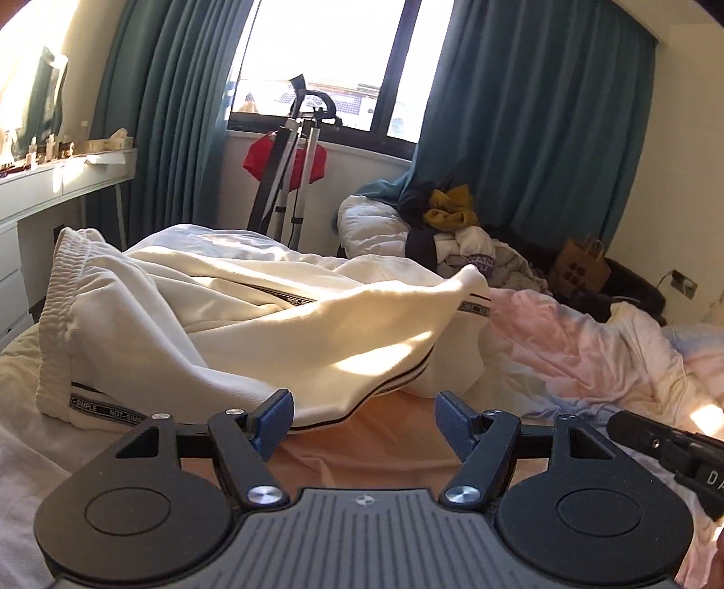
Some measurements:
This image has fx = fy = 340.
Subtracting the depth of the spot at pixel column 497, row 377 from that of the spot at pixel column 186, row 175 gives 95 centimeters.
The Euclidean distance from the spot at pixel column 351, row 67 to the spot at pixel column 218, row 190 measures 102 centimeters.
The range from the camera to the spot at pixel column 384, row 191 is 150 centimeters.
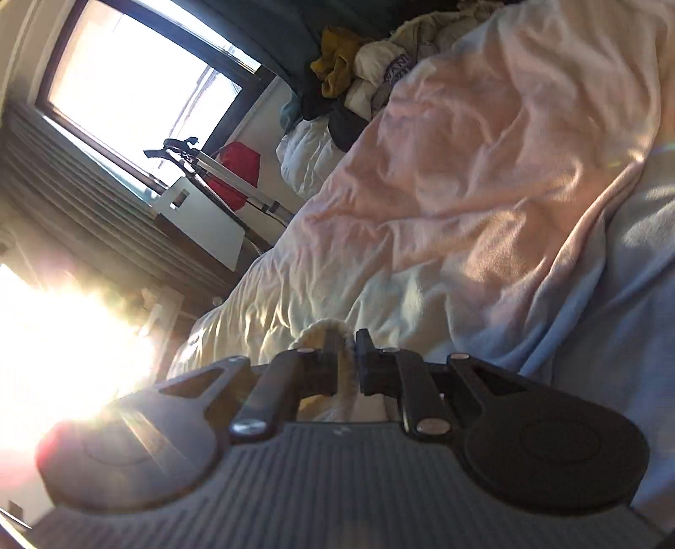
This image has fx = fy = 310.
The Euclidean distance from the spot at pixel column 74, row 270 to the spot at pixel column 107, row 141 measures 92 centimeters.
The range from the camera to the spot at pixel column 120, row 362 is 152 centimeters.
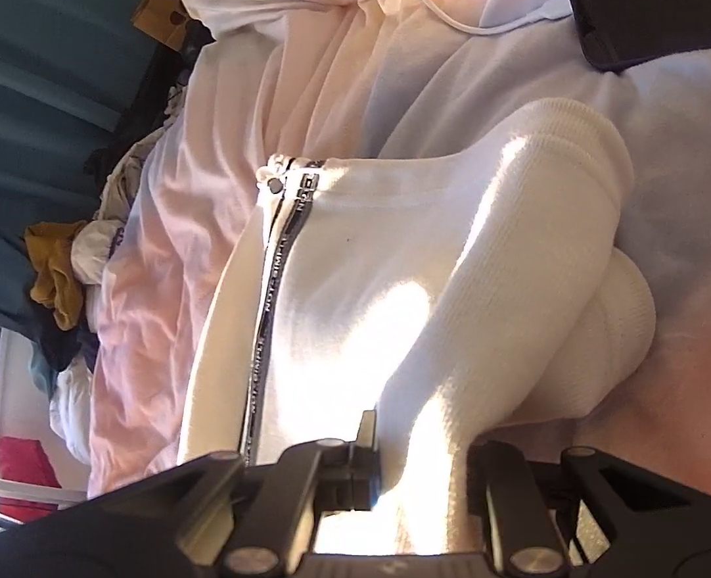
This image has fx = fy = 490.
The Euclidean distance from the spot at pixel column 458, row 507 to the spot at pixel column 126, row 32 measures 175 centimeters.
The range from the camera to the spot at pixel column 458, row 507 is 9 centimeters.
